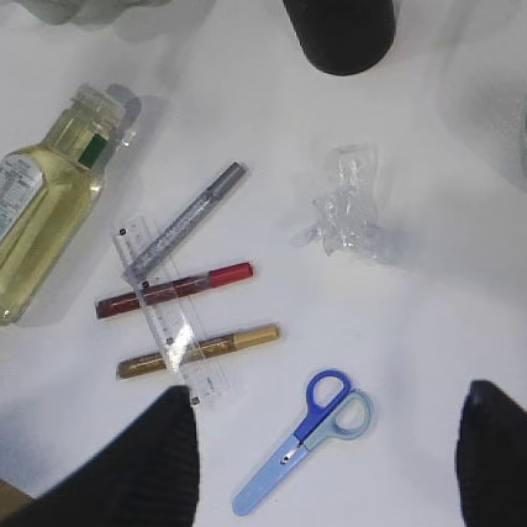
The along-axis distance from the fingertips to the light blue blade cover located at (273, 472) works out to 23.9 cm.
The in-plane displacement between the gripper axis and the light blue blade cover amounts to 3.3 cm to the left and 23.8 cm down.
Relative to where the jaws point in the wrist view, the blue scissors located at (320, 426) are 20.7 cm down.
